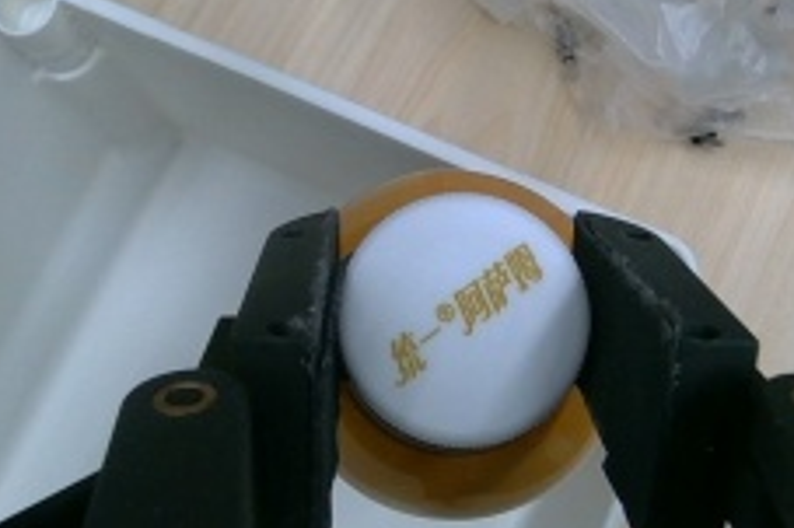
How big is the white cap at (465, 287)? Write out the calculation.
Actual size ≈ 2.9 cm
Endpoints: (465, 194), (465, 449)
Size in pixels = 449 − 194 = 255 px
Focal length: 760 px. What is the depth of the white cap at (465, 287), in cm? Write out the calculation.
Distance = focal length × actual size / size in pixels = 760 × 2.9 / 255 = 8.6 cm
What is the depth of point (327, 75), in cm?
27.4
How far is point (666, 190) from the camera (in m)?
0.259
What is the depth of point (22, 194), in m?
0.235
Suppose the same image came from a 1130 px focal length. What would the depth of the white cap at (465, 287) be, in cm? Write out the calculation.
Distance = focal length × actual size / size in pixels = 1130 × 2.9 / 255 = 12.9 cm
